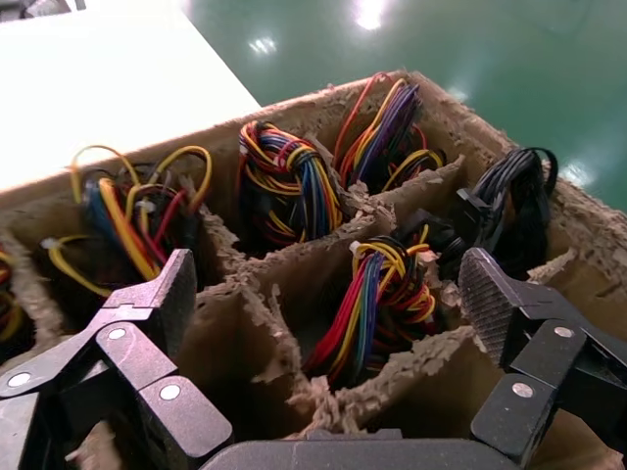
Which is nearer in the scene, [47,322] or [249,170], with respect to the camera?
[47,322]

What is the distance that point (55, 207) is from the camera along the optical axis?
0.221m

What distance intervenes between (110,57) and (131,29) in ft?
0.305

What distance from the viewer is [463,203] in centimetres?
22.1

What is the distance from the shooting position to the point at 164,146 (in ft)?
0.813

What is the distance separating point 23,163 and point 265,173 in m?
0.431

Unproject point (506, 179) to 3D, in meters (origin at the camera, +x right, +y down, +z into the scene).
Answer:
(0.103, -0.029, 0.231)

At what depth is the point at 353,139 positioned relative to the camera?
0.308 m

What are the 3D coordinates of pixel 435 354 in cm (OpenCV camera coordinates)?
(5.9, 5.8, 20.8)

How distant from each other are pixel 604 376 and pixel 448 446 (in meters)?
0.052

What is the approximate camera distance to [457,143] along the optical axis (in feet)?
0.998

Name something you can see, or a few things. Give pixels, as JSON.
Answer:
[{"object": "power supply", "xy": [378, 305]}]

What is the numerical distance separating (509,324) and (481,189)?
0.127 m

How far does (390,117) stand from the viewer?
27.3cm

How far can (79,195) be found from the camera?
0.202 m

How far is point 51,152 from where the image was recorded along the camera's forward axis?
545 mm

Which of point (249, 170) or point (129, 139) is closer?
point (249, 170)

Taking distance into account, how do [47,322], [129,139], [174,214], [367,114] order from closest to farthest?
1. [47,322]
2. [174,214]
3. [367,114]
4. [129,139]
